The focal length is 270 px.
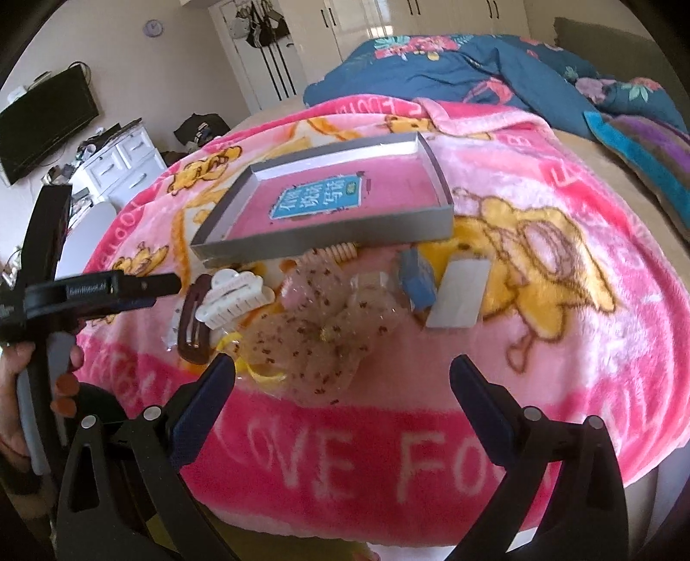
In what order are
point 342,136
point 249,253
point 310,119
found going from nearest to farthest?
1. point 249,253
2. point 342,136
3. point 310,119

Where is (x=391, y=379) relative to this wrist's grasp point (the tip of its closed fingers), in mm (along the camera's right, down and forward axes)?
(31, 28, 39)

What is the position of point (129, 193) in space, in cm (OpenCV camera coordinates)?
(-121.8, -51.1, 108.0)

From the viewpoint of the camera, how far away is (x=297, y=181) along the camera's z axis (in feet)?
1.324

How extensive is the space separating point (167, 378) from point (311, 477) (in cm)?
16.8

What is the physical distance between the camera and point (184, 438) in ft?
0.203

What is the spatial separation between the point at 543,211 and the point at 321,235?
25.6 centimetres

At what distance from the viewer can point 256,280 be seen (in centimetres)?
22.8

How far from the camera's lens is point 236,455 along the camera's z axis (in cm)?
15.9

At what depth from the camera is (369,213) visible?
299mm

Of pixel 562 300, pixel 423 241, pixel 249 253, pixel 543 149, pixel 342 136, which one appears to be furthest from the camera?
pixel 342 136

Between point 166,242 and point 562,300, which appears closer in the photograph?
point 562,300

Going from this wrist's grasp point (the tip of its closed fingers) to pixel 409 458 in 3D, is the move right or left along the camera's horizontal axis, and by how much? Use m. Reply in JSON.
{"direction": "right", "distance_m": 0.040}

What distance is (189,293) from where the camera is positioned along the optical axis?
244 mm

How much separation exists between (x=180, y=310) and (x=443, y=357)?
0.260 meters

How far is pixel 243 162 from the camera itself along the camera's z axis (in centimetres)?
55.9

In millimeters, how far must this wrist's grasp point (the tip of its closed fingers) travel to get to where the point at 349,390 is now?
54

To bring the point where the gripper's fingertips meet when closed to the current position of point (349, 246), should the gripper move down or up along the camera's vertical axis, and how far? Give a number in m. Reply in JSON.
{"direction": "up", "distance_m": 0.072}

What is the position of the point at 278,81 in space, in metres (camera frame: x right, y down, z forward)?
(-0.801, -2.515, 2.529)

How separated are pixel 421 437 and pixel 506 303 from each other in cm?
12.1

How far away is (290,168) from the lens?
0.430 metres

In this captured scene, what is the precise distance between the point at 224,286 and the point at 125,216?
20.80 inches

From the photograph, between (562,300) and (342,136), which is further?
(342,136)

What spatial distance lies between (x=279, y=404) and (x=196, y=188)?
555 mm

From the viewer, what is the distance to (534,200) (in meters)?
0.247

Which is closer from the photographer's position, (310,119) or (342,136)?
(342,136)

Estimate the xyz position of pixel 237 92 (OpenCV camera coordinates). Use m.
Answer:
(-1.328, -2.415, 2.504)
